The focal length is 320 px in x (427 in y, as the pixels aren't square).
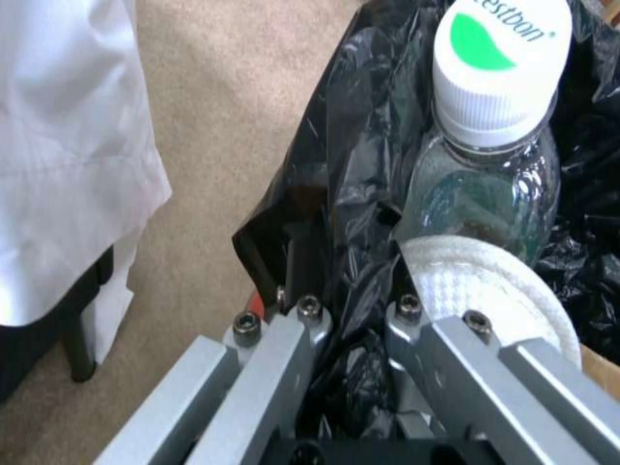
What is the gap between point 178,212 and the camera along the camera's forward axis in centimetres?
55.9

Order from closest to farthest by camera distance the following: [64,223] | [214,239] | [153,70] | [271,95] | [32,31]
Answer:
[32,31]
[64,223]
[214,239]
[153,70]
[271,95]

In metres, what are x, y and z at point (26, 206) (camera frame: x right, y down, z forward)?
(-0.099, -0.006, 0.109)

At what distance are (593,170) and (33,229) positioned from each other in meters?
0.262

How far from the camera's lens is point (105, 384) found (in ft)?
1.356

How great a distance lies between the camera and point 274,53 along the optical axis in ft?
2.860

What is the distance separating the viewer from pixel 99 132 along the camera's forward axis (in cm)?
16.2

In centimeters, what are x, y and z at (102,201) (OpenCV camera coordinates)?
(-11.3, -1.2, 17.1)

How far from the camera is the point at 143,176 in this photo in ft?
0.751

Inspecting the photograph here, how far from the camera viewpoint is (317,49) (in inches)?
38.65

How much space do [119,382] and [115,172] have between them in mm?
326

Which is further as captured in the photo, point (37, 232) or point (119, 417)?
point (119, 417)

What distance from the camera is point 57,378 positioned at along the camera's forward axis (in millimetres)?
393

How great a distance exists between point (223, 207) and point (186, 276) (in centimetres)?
12.9

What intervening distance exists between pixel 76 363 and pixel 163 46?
1.779 feet

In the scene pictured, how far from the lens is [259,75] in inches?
31.72

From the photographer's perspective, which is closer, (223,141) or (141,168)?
(141,168)
